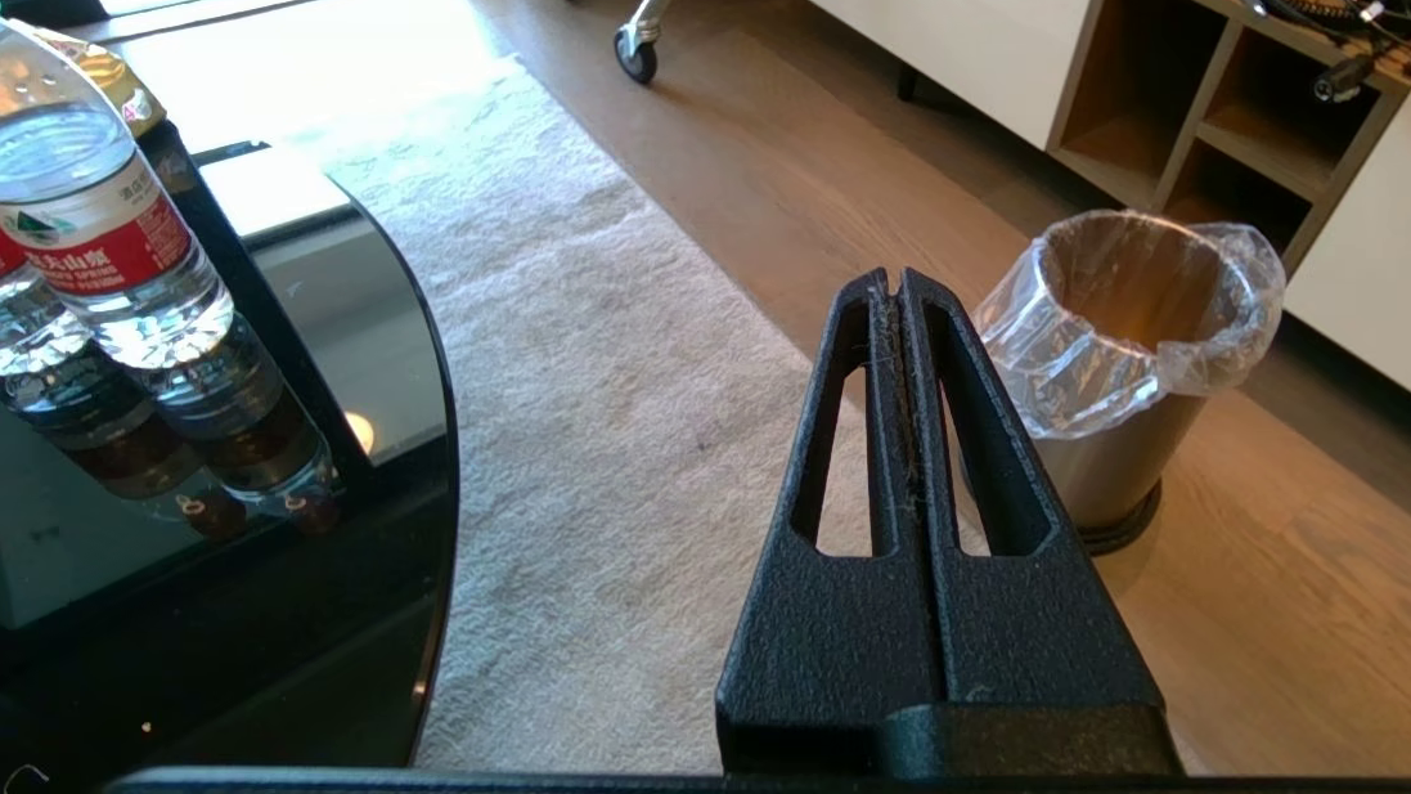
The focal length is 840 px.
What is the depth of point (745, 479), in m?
0.95
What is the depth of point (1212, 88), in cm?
98.1
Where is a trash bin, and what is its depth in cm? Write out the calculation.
Location: (1183, 303)
Edge pixels: (1006, 275), (1201, 409)
Size in pixels = √((1201 - 1006)² + (409 - 275)²) = 237 px
True size ≈ 21.1 cm
Depth = focal length · true size / size in pixels = 840 · 21.1 / 237 = 74.8 cm
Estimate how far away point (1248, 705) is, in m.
0.81
